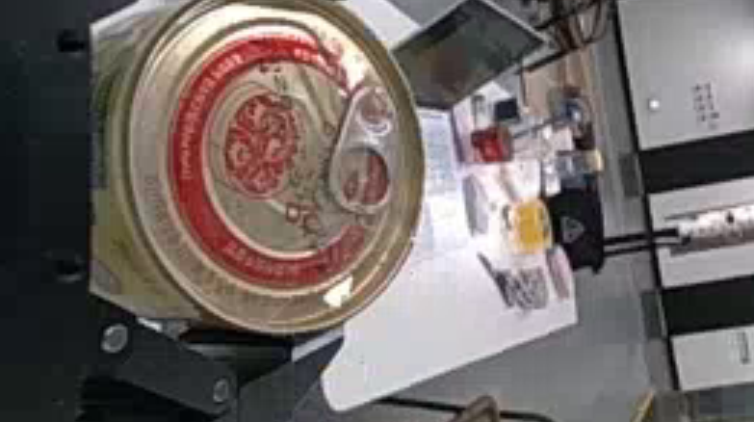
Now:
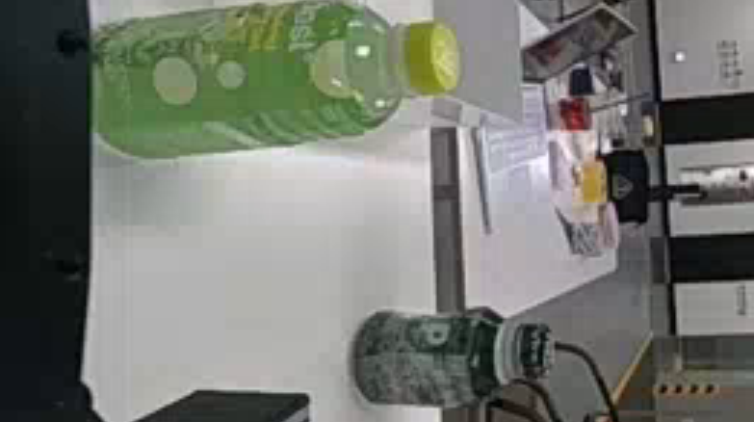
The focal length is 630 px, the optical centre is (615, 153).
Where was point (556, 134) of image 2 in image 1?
[473, 169]
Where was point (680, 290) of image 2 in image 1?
[678, 343]
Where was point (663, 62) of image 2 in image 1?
[637, 111]
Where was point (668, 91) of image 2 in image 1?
[646, 139]
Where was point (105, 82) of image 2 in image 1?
out of view
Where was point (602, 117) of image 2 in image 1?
[527, 147]
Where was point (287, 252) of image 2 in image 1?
out of view
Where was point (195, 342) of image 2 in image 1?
out of view
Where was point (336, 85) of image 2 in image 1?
out of view
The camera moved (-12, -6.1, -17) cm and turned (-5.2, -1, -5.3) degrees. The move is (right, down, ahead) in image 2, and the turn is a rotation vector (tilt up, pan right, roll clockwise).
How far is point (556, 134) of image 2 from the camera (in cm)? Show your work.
In image 1: (473, 169)
Lens distortion: small
Corrected for the turn = (473, 169) rotated by (5.2, 1, 5.3) degrees = (486, 99)
Shift in x = 486 − 556 = -70 px
Pixels from centre = 486 − 615 = -129 px
Depth = (focal length × move right − pixels from centre × move ahead) / shift = (630 × (-12) − (-129) × (-17)) / (-70) = (-7560 − 2193) / (-70) = -9753 / (-70) = 139.3 cm
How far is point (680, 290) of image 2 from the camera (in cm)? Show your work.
In image 1: (678, 343)
Lens distortion: small
Corrected for the turn = (678, 343) rotated by (5.2, 1, 5.3) degrees = (673, 288)
Shift in x = 673 − 680 = -7 px, too small to triangulate
Depth ≈ 829.2 cm
